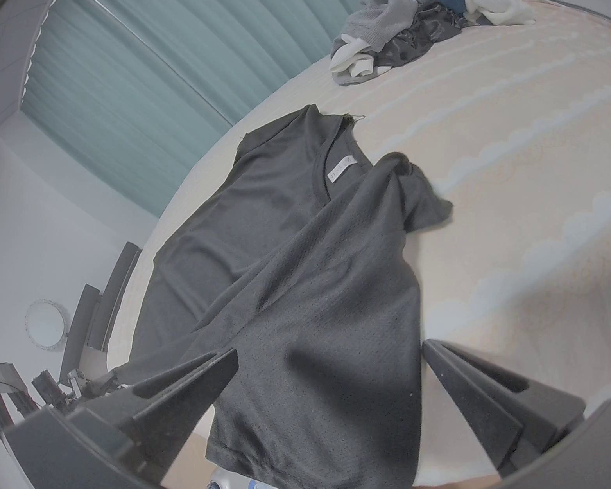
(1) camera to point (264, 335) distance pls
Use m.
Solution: Point (264, 335) sits about 0.122 m away.
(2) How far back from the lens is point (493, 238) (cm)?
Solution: I'd estimate 7.7 cm.
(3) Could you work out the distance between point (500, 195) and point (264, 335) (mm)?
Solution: About 166 mm.
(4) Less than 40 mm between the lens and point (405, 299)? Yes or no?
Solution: No.
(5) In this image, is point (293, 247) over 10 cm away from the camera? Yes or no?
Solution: Yes.
